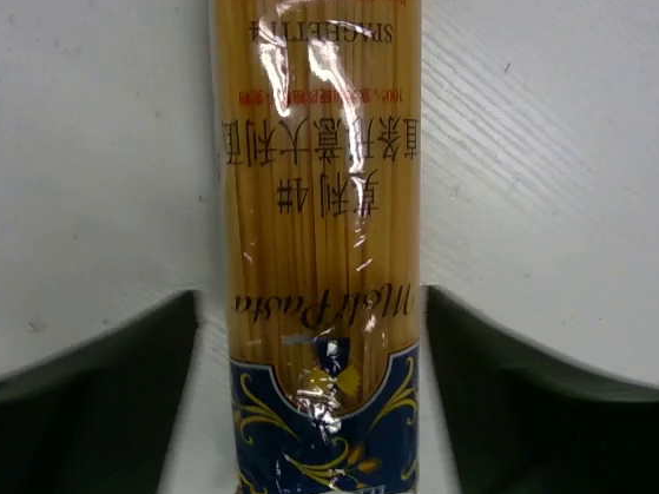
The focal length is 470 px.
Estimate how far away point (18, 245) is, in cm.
17.3
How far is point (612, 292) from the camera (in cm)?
20.4
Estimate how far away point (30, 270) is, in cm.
17.5
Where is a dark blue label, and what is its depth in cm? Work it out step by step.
Position in the image: (300, 446)
Opposite edges: (236, 432), (416, 424)
Size in pixels = √((416 - 236)² + (432 - 424)²) = 180 px
Physical size ≈ 6.5 cm
Distance = focal length · physical size / size in pixels = 470 · 6.5 / 180 = 17.0 cm
